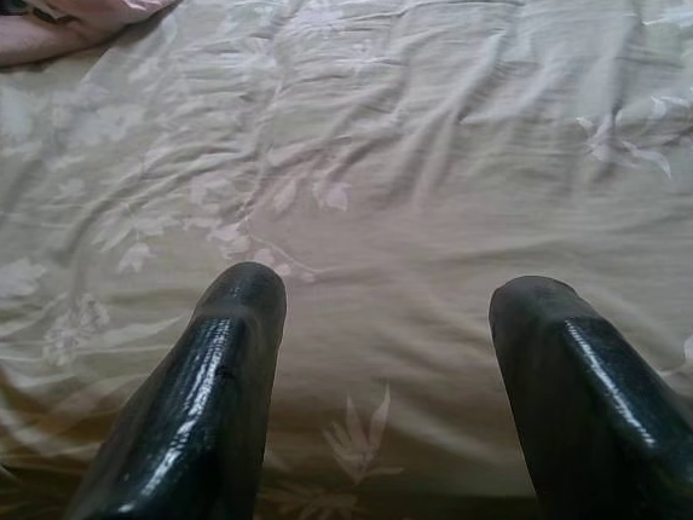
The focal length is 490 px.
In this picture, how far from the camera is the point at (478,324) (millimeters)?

340 millimetres.

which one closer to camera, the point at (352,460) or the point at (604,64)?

The point at (352,460).

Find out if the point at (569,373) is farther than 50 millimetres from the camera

Yes.

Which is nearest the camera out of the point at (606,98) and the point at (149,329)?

The point at (149,329).

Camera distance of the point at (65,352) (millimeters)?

366 millimetres.

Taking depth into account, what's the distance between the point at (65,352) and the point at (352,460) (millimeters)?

228 millimetres.

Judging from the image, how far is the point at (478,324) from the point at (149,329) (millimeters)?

243 millimetres.

